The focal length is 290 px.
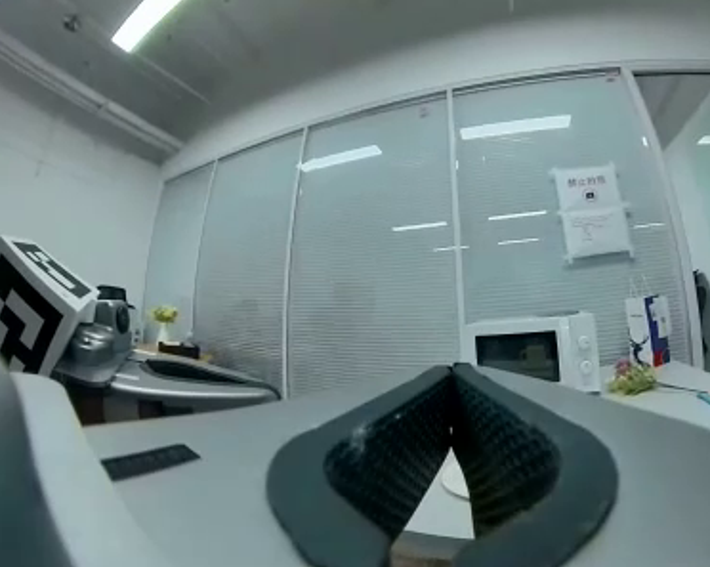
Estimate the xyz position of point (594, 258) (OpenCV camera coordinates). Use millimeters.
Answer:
(1041, -68, 986)

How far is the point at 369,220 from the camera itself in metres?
1.620

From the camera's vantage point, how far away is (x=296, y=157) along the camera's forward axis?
1.996 m

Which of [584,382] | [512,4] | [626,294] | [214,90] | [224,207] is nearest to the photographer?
[584,382]

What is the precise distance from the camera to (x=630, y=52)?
805mm

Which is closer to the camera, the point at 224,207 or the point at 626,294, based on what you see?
the point at 626,294

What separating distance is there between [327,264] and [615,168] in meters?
1.655

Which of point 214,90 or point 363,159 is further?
point 214,90

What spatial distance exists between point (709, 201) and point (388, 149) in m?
1.837

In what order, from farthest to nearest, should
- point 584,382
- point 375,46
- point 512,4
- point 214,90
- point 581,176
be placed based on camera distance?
1. point 214,90
2. point 375,46
3. point 512,4
4. point 581,176
5. point 584,382

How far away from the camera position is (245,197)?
2.245 m

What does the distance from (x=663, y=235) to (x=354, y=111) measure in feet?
6.446

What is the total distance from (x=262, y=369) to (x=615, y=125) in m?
2.548

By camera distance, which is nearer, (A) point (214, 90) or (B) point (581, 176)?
(B) point (581, 176)

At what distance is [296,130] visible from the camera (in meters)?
2.035

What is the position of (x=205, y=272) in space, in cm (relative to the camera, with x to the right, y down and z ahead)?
(-122.7, -6.0, 242.1)

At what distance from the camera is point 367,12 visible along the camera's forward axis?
1847mm

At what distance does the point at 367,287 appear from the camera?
5.232 ft

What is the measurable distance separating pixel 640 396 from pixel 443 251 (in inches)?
40.64

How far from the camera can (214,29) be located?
2.203 meters

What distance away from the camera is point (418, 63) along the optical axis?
1.555m

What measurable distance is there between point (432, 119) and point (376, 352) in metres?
1.346

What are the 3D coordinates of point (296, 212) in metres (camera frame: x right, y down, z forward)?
(-0.393, -0.449, 1.924)
